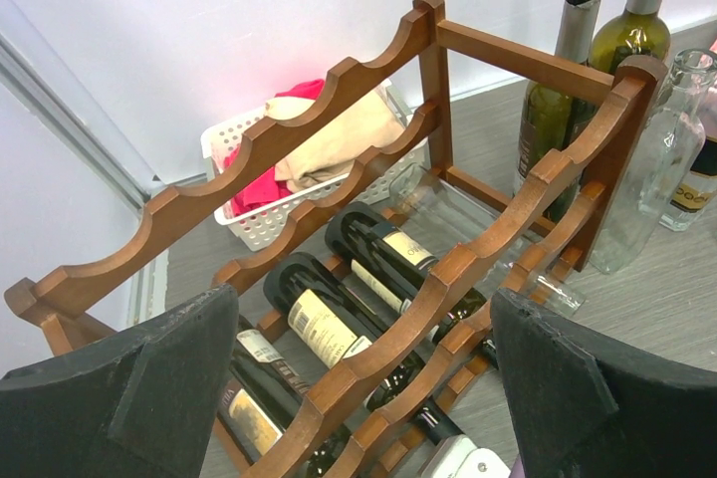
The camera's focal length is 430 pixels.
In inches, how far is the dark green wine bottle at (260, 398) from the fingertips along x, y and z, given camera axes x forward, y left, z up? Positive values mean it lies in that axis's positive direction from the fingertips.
[9.1, 3.7, -4.8]
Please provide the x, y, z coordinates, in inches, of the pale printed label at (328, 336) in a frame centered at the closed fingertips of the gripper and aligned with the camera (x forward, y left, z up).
[11.1, 1.6, -3.0]
